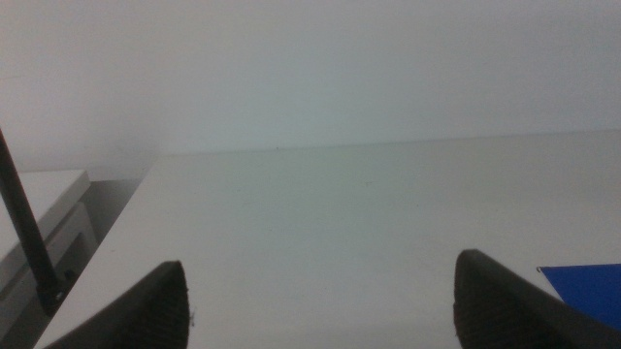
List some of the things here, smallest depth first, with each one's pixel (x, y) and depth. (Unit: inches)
1. blue flat sheet: [595, 291]; 13.4 in
2. black pole: [50, 292]; 17.1 in

